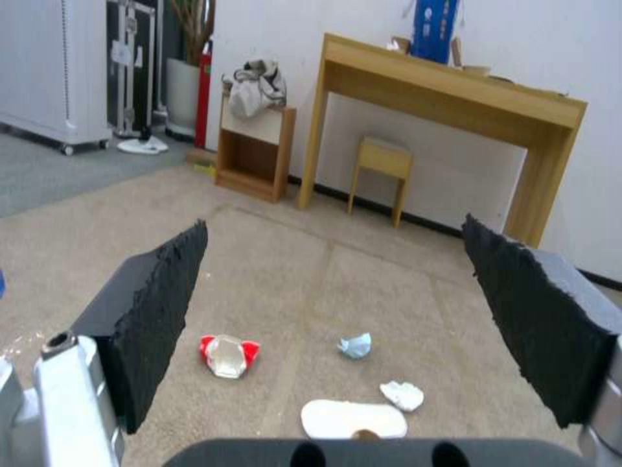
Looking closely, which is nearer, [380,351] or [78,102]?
[380,351]

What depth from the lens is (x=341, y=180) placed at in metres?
2.40

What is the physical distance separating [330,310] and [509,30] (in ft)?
6.20

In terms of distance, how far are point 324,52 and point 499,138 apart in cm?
122.8

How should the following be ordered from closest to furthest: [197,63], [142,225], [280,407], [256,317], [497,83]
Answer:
[280,407]
[256,317]
[142,225]
[497,83]
[197,63]

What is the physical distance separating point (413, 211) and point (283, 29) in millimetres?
1387

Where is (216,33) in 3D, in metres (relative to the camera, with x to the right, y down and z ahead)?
(-0.723, -1.144, 2.396)

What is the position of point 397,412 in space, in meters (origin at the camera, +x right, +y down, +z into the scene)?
(0.230, 0.358, 0.839)

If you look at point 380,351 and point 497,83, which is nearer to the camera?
point 380,351

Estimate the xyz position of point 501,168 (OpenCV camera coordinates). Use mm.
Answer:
(1315, -339, 2177)

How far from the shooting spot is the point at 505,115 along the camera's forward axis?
6.556ft

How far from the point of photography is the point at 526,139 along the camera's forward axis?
200.9 centimetres

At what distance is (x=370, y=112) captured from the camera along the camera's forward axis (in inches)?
89.60

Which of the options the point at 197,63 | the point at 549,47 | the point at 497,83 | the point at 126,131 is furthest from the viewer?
the point at 197,63

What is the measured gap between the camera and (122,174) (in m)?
1.81

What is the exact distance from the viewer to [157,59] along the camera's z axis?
263.0 centimetres

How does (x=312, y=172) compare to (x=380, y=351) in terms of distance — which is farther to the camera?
(x=312, y=172)

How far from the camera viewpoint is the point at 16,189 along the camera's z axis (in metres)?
1.39

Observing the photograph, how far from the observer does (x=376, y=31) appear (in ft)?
7.14

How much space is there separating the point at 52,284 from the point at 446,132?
7.320 ft

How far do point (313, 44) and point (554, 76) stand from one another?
158.9cm

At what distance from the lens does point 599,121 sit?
2.00 meters

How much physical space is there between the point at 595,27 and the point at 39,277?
2.93 meters
